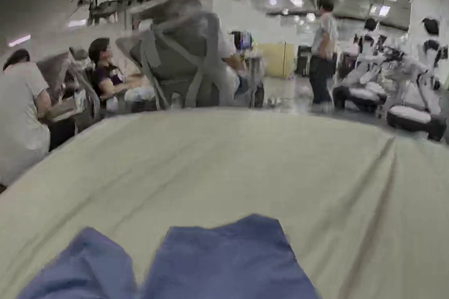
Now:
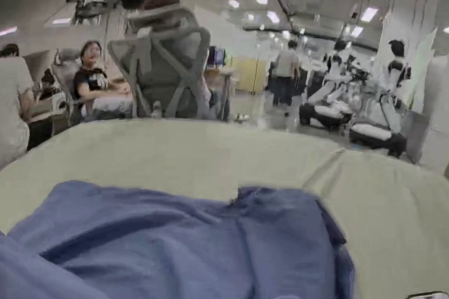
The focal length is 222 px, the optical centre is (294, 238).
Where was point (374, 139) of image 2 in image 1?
[413, 122]
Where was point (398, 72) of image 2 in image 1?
[434, 52]
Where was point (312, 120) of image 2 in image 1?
[347, 103]
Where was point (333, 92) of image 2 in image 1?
[366, 74]
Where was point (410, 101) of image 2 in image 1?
[448, 82]
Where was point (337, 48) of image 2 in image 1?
[367, 28]
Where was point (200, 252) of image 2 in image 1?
[239, 293]
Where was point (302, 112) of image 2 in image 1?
[336, 95]
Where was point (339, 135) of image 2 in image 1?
[376, 118]
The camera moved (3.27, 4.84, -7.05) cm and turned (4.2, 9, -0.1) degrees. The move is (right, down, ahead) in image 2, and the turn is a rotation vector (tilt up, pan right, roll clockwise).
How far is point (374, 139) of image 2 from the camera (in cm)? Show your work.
Match in image 1: (413, 122)
Lens distortion: too large to triangulate
Estimated depth ≈ 232.1 cm
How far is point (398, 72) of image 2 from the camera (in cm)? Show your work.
Match in image 1: (434, 52)
Lens distortion: too large to triangulate
Estimated depth ≈ 183.9 cm
